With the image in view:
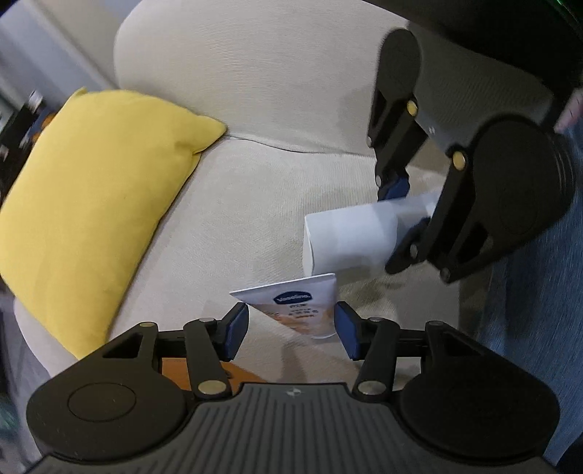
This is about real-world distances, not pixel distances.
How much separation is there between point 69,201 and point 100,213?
0.06 m

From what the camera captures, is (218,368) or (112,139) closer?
(218,368)

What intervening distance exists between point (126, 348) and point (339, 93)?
0.28m

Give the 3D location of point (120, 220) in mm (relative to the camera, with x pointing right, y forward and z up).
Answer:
(-199, 261, 24)

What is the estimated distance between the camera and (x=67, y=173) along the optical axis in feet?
0.80

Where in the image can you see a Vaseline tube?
(295, 306)

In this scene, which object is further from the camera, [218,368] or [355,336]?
[355,336]

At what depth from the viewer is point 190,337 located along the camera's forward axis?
0.08 meters

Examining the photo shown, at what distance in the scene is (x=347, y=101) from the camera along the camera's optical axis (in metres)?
0.25

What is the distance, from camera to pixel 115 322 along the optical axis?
0.844ft

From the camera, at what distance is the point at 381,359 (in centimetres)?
7.1

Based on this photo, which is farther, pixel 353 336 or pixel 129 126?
pixel 129 126

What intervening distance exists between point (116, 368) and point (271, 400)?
1.75 inches

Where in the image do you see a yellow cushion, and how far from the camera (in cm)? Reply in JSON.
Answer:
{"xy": [91, 219], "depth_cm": 24.8}

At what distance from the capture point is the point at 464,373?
0.187 feet

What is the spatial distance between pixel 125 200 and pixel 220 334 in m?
0.25

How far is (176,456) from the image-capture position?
3.6 centimetres

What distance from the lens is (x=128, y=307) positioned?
9.79 inches

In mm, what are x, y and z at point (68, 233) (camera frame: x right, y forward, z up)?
(-275, 241, 10)
